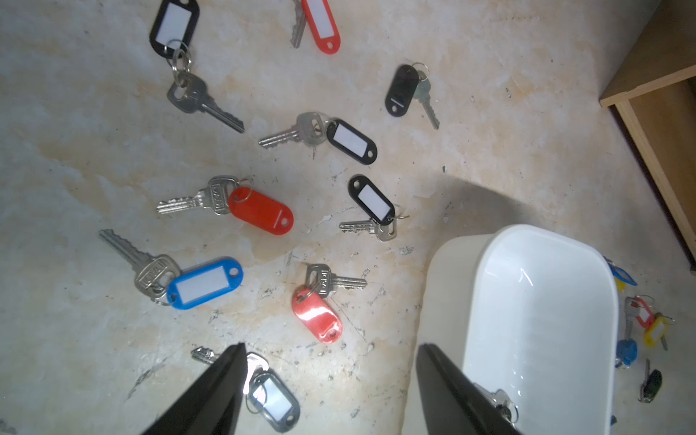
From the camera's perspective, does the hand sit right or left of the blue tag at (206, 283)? right
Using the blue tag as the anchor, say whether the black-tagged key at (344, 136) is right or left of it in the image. right
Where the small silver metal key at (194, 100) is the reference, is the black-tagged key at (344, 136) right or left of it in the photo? right
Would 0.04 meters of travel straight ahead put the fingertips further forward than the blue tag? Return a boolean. false
